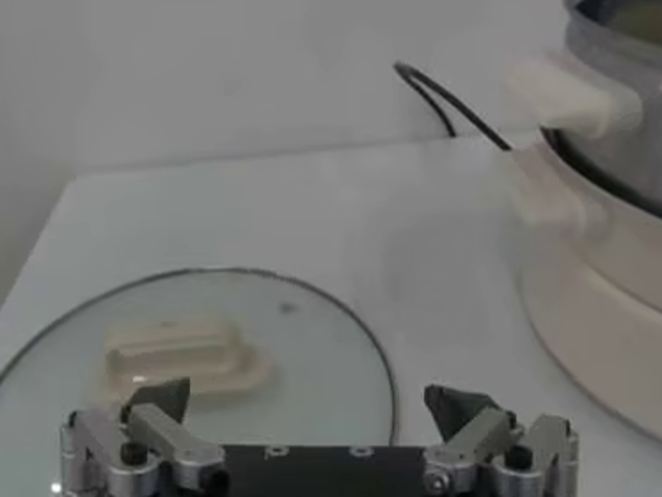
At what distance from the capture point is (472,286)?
49.0cm

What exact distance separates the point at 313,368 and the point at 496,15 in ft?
1.469

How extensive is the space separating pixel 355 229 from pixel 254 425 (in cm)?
24.0

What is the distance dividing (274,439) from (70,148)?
1.473ft

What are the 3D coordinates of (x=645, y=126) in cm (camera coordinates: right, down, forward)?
(15.1, -5.9, 29.7)

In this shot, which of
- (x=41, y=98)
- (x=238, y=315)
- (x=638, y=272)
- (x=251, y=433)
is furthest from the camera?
(x=41, y=98)

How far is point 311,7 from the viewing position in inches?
23.88

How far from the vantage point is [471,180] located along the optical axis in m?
0.631

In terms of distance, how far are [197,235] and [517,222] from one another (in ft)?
0.992

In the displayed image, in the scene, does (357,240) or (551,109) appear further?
(357,240)

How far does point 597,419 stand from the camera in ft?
1.259

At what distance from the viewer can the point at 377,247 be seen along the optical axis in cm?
53.6

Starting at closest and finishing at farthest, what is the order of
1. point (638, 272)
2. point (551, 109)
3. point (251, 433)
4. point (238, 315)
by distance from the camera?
1. point (551, 109)
2. point (638, 272)
3. point (251, 433)
4. point (238, 315)

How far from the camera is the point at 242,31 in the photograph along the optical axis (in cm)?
60.7

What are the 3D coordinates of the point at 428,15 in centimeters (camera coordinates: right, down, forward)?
(10.2, -24.7, 63.1)

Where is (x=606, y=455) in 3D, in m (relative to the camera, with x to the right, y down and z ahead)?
(0.163, 0.123, 0.362)

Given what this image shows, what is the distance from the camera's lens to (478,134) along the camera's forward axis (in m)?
0.716

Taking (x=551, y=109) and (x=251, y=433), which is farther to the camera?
(x=251, y=433)

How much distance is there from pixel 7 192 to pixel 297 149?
0.346m

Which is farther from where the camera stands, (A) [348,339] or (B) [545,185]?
(A) [348,339]

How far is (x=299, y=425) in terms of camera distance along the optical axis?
37.3 cm

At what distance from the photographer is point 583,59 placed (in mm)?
328

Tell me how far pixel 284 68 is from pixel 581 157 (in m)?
0.379
